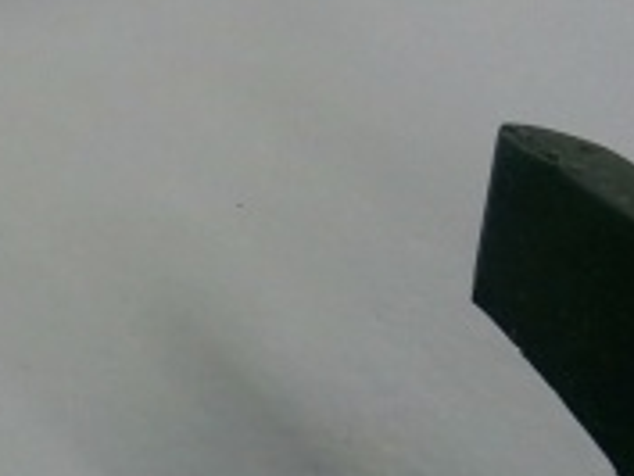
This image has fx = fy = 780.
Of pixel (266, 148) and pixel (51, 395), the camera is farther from pixel (266, 148).
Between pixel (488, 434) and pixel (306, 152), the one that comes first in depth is pixel (488, 434).
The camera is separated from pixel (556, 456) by 0.157 meters.
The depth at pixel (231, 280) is 0.171 meters.
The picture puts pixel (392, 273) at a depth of 0.176 meters.
